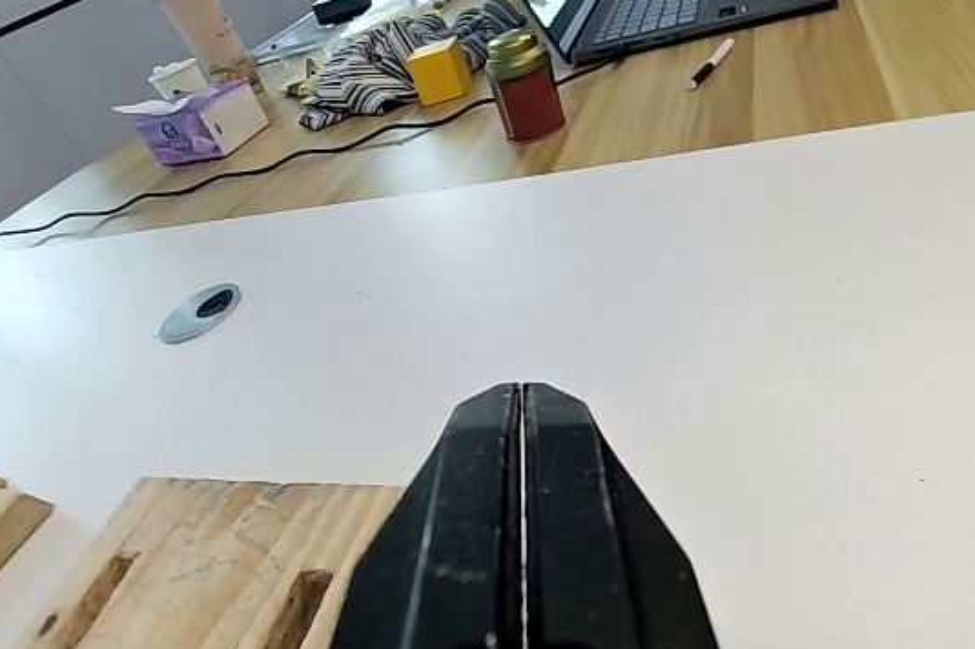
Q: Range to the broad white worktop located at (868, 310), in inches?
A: It's 9 in away.
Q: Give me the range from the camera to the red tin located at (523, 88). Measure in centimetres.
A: It's roughly 44 cm from the lens.
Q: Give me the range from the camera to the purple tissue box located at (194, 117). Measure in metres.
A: About 0.68 m from the camera.
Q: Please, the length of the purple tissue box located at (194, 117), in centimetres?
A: 16 cm.
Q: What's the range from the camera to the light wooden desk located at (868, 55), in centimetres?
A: Maybe 40 cm.
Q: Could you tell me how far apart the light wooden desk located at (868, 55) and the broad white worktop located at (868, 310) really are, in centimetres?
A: I'd say 29 cm.
